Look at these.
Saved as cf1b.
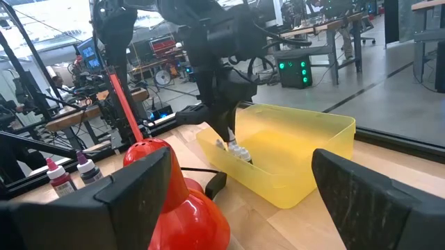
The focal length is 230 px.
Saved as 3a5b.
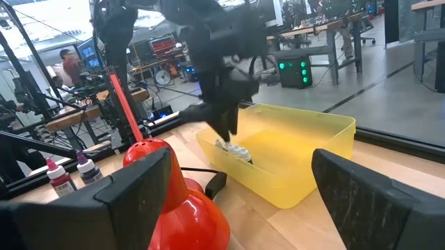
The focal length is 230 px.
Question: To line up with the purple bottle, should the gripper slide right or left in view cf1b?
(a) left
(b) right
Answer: (a)

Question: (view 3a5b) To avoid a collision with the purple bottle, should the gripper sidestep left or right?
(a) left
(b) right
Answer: (b)

